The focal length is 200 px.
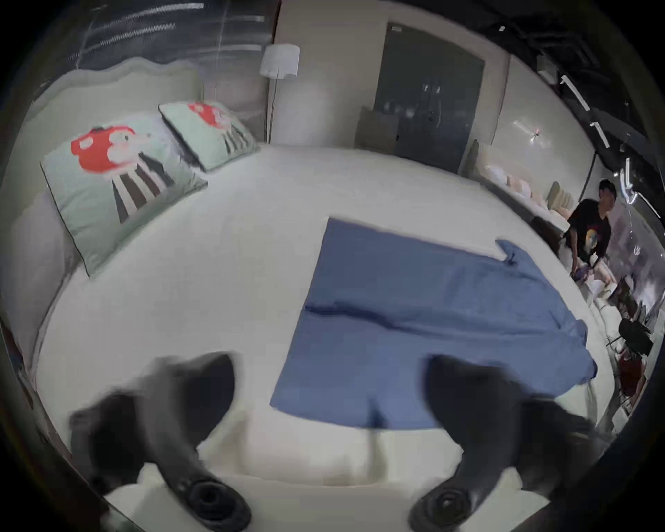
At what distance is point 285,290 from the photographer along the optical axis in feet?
0.79

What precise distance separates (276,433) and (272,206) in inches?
15.44

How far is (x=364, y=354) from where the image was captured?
0.19 m

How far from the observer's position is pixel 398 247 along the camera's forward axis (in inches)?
13.24

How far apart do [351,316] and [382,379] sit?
0.08 meters

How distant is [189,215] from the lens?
34.8cm

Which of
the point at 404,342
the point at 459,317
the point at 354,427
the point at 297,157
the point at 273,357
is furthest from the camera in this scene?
the point at 297,157

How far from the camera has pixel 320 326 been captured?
0.688 feet

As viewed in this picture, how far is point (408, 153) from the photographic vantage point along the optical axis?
7.633ft

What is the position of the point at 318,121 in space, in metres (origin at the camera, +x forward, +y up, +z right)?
(2.070, 1.837, -0.173)

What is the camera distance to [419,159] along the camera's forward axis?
2367 millimetres

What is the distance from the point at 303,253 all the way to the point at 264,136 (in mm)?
2474

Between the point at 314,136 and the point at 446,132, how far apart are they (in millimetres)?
1840

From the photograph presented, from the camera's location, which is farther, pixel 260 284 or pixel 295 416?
pixel 260 284

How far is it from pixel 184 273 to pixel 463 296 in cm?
42.6

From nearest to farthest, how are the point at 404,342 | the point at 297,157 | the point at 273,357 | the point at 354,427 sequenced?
the point at 354,427
the point at 273,357
the point at 404,342
the point at 297,157

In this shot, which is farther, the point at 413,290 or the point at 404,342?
the point at 413,290

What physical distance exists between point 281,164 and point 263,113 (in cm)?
198.3

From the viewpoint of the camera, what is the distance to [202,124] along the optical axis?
0.52m

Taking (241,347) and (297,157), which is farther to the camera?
(297,157)

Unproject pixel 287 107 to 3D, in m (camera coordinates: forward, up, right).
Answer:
(1.935, 2.006, -0.577)

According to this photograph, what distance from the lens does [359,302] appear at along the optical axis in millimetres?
239

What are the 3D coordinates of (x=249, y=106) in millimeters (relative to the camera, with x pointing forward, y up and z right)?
(1505, 1675, -872)
